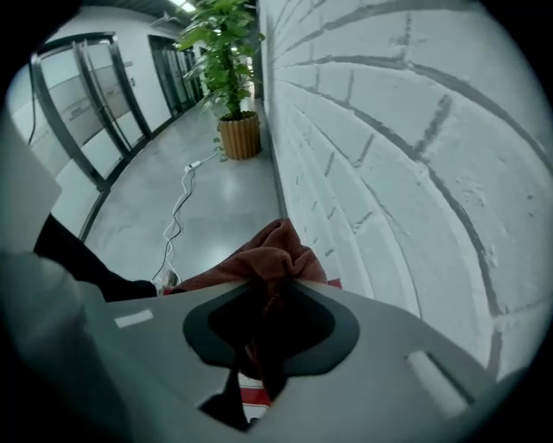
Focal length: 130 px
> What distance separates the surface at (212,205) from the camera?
Its depth is about 86.7cm.
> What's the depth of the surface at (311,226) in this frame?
The depth is 33.6cm.
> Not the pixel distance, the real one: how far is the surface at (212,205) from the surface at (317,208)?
About 80.0cm apart.
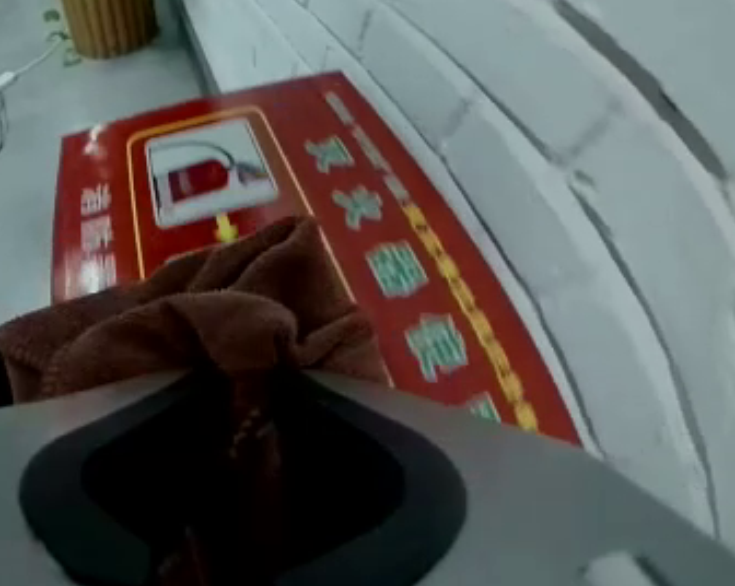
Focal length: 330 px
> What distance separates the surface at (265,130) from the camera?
Its depth is about 15.2cm.
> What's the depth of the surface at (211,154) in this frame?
The depth is 13.9cm.
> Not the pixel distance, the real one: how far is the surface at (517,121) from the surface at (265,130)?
About 13.6cm apart.
